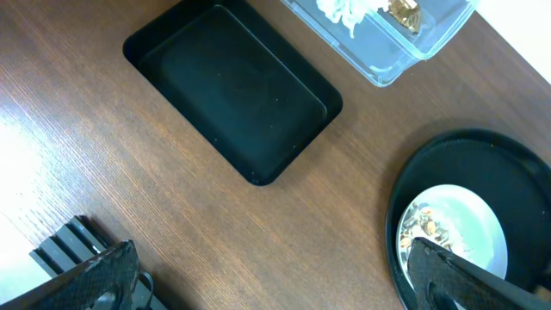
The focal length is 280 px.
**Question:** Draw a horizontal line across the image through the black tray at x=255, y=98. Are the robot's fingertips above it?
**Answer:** no

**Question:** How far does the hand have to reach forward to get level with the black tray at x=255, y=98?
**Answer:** 350 mm

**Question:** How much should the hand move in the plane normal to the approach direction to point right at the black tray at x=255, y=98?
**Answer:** 32 mm left; 38 mm down

